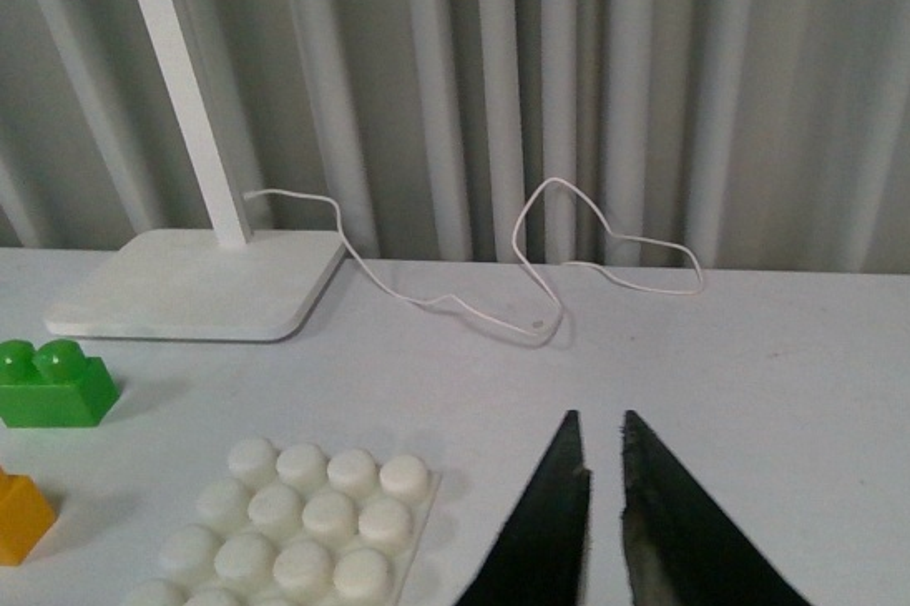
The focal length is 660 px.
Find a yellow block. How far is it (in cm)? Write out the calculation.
Location: (27, 515)
Edge pixels: (27, 477), (27, 553)
Size in the image = 553 - 477 = 76 px
Physical size ≈ 4.2 cm
Distance = focal length · physical size / size in the image = 660 · 4.2 / 76 = 36.5 cm
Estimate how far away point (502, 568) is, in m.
0.066
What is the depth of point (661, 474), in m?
0.082
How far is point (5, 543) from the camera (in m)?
0.344
